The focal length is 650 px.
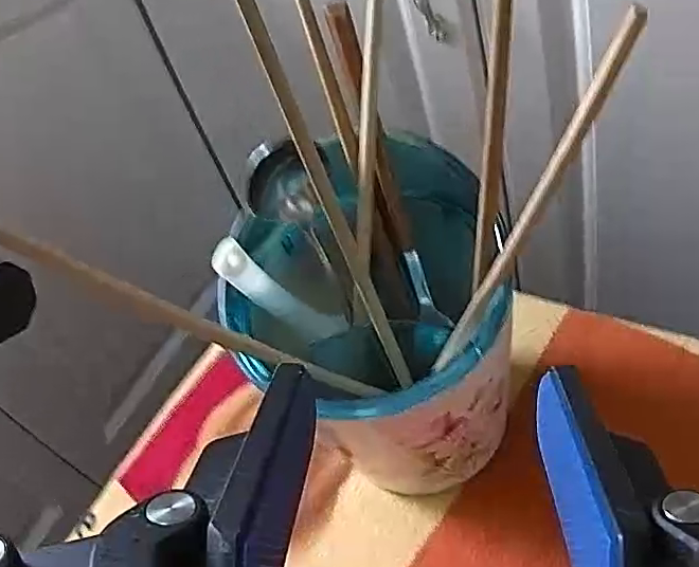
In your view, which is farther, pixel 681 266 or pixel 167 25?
pixel 167 25

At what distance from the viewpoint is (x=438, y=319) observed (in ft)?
0.97

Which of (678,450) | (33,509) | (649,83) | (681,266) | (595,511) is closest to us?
(595,511)

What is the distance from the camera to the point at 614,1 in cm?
42.8

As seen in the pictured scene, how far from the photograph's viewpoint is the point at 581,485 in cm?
8.9

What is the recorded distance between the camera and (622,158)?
544 millimetres

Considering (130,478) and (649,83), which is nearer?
(130,478)

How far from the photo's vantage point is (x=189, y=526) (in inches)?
3.17

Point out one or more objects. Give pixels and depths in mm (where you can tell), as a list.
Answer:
- cup (422, 410): 231 mm
- low-leaning chopstick (114, 288)

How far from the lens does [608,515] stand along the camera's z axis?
0.08 metres

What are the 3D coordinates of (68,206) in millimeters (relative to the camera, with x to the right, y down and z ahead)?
(-346, -87, 744)

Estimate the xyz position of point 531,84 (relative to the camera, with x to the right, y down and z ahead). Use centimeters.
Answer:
(15.8, -17.4, 53.6)

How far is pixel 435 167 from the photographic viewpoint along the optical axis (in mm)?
273

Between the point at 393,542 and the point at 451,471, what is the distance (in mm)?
50

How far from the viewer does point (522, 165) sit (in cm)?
62.0

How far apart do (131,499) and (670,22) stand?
492 mm

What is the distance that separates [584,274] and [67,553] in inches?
27.23

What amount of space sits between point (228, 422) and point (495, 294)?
0.676ft
